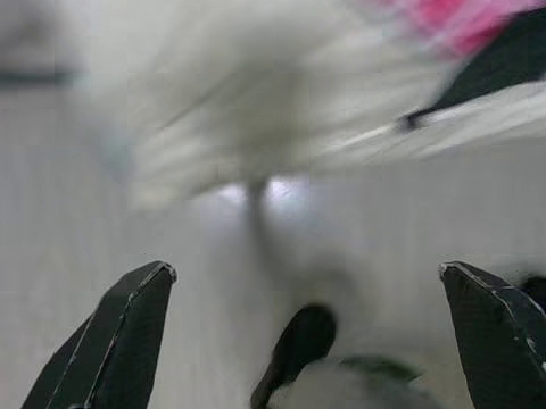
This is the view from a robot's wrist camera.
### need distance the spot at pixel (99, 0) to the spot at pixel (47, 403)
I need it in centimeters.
17.7

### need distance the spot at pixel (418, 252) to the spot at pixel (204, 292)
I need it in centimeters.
29.6

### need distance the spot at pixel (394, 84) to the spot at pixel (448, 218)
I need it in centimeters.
44.5

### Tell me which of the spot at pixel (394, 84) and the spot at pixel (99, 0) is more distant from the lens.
spot at pixel (394, 84)

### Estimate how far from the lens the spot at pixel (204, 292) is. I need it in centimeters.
62.0

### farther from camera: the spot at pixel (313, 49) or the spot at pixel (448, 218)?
spot at pixel (448, 218)

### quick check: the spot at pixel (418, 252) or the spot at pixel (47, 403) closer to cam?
spot at pixel (47, 403)

